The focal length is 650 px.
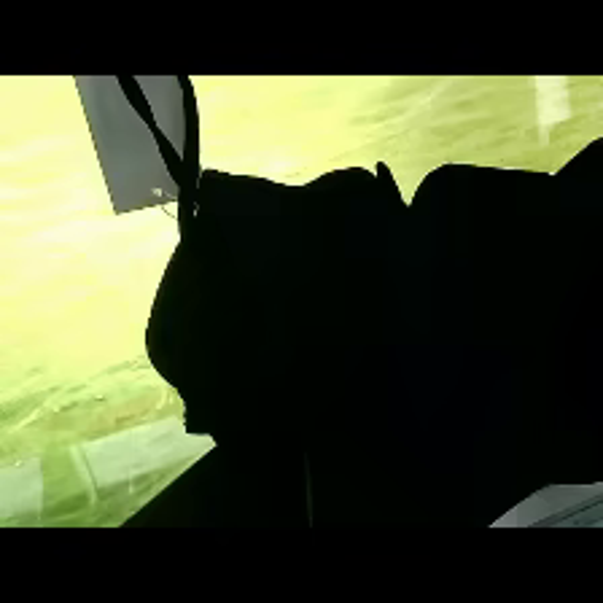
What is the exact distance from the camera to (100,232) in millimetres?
316

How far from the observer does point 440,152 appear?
0.370m

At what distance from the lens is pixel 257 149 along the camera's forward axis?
0.334 m

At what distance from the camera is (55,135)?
11.93 inches

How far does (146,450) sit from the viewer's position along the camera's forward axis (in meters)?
0.339

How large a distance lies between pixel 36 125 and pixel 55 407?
0.446ft

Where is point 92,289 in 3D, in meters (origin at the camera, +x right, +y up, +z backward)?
(-0.093, 0.011, -0.318)

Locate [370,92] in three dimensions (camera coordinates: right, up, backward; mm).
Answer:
(48, 120, -352)

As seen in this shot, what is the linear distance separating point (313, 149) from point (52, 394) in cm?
18.4

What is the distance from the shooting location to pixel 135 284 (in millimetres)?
324

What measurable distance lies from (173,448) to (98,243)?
0.114m

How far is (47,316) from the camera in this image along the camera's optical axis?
12.33 inches

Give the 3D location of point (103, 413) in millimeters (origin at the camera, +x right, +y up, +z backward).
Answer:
(-90, -51, -329)

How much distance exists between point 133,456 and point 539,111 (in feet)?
1.014

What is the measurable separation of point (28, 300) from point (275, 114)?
0.155m

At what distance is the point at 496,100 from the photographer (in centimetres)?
37.9

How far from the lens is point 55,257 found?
1.021ft
